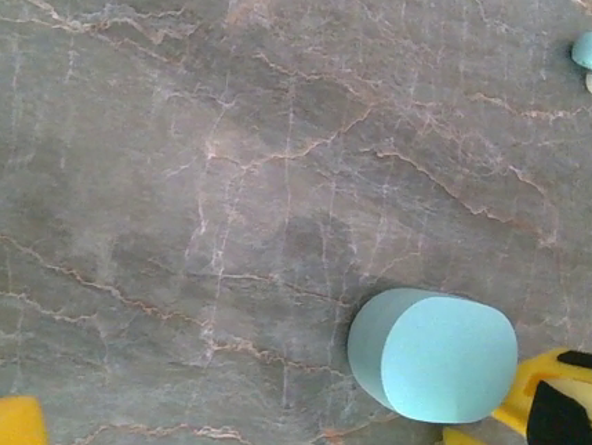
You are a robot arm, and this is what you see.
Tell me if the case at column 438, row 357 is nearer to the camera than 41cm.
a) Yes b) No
a
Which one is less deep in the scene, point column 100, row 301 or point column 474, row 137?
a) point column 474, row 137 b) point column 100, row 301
b
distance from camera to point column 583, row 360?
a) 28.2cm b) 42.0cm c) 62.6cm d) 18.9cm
d
